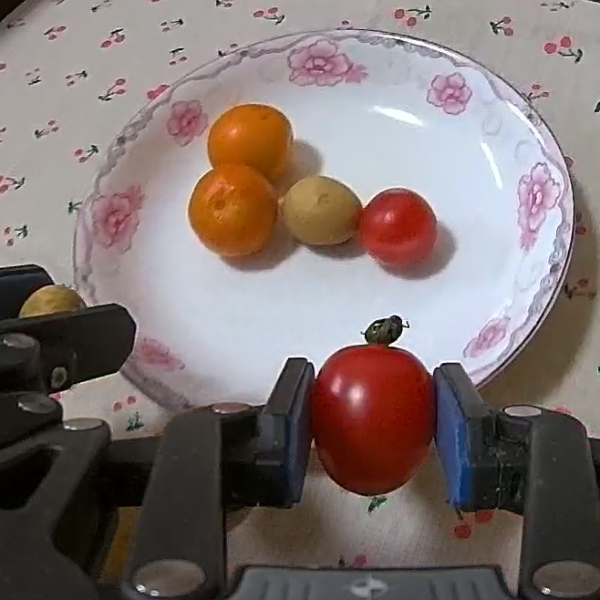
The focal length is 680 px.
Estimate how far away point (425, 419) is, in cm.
13.3
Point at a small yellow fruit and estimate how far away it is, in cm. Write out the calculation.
Location: (321, 209)
Edges: (280, 211), (360, 211)
Size in pixels = 360 - 280 = 80 px
Physical size ≈ 3.0 cm
Distance from the camera = focal length * physical size / size in pixels = 680 * 3.0 / 80 = 25.5 cm
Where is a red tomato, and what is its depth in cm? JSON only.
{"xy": [373, 418], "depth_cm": 12.9}
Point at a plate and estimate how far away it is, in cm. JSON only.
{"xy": [508, 316], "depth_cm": 21.9}
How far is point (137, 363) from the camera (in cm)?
21.2
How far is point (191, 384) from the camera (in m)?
0.220
